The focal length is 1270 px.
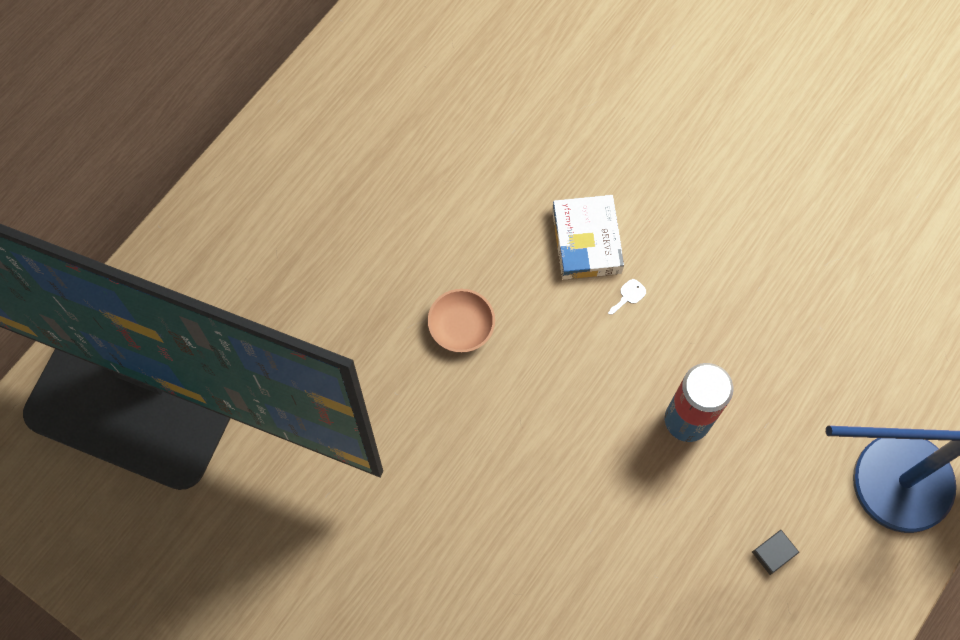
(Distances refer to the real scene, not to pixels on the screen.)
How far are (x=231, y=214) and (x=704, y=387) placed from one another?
601 mm

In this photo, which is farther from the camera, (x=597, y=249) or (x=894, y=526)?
(x=597, y=249)

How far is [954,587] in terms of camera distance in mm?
2025

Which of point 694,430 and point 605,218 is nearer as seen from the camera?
point 694,430

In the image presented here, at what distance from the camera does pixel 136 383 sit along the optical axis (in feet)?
4.670

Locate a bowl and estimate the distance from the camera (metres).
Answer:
(461, 320), 1.470 metres

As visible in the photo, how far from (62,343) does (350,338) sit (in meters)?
0.320

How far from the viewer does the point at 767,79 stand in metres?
1.587

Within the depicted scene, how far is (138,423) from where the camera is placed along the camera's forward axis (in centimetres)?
141.8

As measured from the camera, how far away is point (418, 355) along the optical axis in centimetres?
145.9

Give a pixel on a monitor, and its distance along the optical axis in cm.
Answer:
[171, 362], 119.5 cm

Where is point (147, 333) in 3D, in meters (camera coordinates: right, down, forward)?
(-0.294, 0.012, 1.122)

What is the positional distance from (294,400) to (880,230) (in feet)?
2.528

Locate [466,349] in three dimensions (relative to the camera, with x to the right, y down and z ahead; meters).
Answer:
(-0.015, 0.034, 1.442)

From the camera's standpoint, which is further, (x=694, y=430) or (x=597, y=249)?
(x=597, y=249)

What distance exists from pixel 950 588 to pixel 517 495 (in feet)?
3.183

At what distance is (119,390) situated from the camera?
1.431 meters

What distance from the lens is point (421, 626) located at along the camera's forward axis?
53.41 inches

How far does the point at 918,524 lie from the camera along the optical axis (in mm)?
1385
